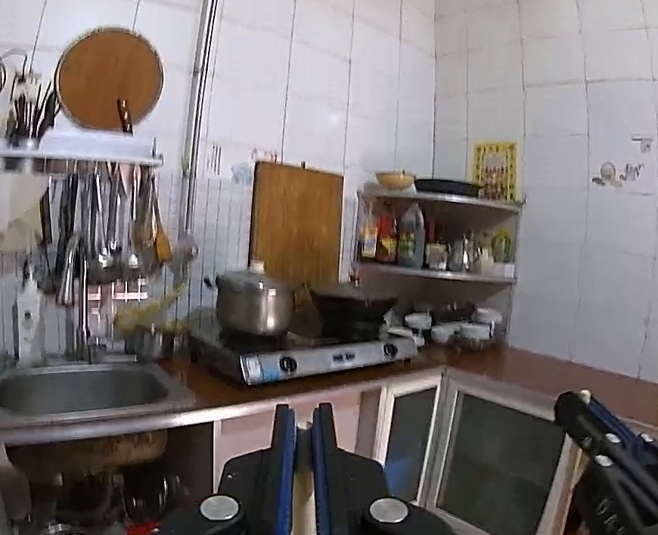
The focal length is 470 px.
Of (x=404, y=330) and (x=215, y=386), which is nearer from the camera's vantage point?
(x=215, y=386)

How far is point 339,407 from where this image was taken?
139.5 cm

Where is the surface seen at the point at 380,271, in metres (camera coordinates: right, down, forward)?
(0.231, 0.015, 2.117)

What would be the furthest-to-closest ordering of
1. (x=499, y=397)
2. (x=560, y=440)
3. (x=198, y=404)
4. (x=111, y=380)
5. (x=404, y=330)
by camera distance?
(x=404, y=330), (x=499, y=397), (x=560, y=440), (x=111, y=380), (x=198, y=404)

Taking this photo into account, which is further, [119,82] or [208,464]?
[119,82]

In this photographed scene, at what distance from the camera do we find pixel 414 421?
1.575 m

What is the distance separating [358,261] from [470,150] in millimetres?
835

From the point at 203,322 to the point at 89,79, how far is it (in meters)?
0.895

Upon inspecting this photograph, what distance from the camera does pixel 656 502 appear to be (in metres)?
0.123

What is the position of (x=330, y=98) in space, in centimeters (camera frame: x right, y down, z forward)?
(1.1, -73.4, 194.4)

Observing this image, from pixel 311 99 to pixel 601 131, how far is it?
4.120 feet

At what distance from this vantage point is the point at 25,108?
1.120 metres

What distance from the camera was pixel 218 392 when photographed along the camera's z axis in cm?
114.6

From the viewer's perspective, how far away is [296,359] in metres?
1.293

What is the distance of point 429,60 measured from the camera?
2360 millimetres

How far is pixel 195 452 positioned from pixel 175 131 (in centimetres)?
104.8

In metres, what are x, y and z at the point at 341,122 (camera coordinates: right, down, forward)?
(0.059, -0.635, 1.991)

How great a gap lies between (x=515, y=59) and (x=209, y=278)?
1.769 meters

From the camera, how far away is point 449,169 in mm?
2343

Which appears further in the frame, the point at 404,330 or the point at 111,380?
the point at 404,330

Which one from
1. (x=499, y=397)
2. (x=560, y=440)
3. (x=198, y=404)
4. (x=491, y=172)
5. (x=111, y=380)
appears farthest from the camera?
(x=491, y=172)

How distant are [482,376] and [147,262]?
1.180 m

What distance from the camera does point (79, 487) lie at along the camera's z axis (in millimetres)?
1214
